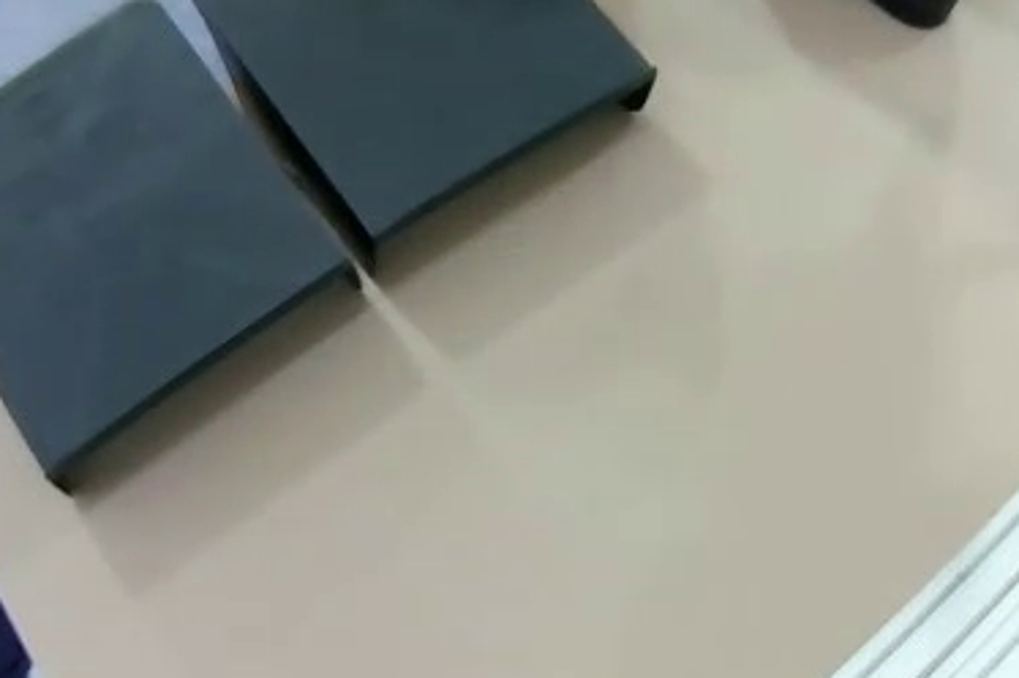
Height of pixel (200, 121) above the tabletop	95 mm
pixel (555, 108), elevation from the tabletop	65 mm
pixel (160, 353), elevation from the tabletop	67 mm
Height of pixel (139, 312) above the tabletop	74 mm
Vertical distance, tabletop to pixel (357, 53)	89 mm
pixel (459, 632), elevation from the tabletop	0 mm
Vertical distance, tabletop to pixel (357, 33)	93 mm
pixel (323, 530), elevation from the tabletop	0 mm
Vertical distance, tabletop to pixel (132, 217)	88 mm
